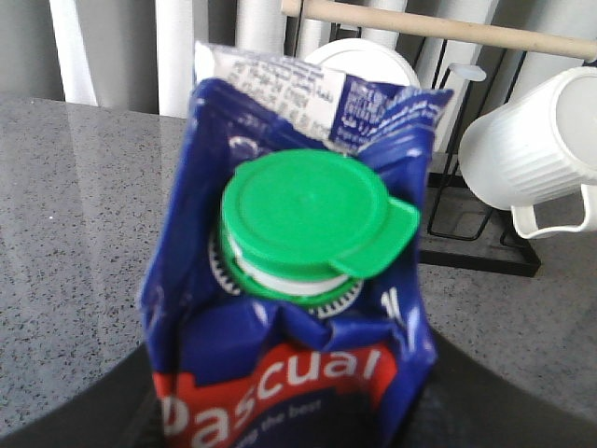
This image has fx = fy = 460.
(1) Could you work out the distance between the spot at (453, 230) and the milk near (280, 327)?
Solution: 0.366 m
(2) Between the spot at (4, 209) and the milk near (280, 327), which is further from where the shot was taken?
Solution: the spot at (4, 209)
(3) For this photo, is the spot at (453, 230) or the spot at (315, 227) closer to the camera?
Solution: the spot at (315, 227)
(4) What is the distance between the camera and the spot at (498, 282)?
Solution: 0.371 m
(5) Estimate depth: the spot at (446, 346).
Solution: 0.086 m
